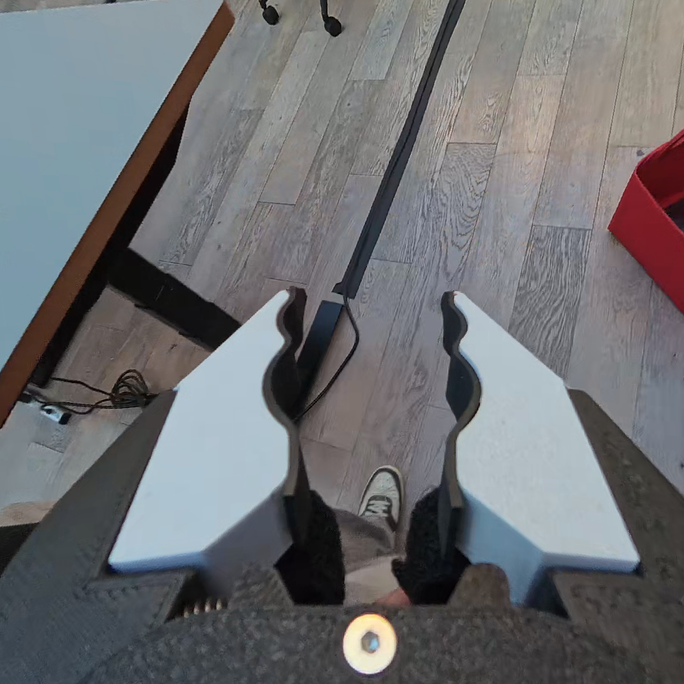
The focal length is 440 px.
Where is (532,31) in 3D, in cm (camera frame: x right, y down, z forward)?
(69.8, -112.5, 153.3)

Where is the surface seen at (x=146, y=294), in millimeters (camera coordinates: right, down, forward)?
(-321, -80, 766)

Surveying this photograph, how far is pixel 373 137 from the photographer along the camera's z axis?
63.55 inches

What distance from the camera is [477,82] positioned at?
153.9 cm

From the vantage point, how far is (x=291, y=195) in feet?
5.412

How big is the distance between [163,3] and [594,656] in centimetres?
96.3

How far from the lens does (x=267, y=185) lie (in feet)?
5.612

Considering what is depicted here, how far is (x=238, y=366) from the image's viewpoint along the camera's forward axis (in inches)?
4.03

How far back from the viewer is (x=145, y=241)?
5.990 feet

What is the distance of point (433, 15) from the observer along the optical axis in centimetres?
173.9

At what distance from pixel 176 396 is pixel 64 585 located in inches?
1.51

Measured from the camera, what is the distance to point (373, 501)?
1135 millimetres

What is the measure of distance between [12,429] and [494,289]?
68.66 inches

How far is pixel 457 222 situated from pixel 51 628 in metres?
1.430

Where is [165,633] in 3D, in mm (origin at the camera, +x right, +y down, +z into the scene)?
(-20, 34, 53)

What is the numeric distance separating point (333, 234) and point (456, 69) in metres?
0.790

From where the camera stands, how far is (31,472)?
158.5 centimetres
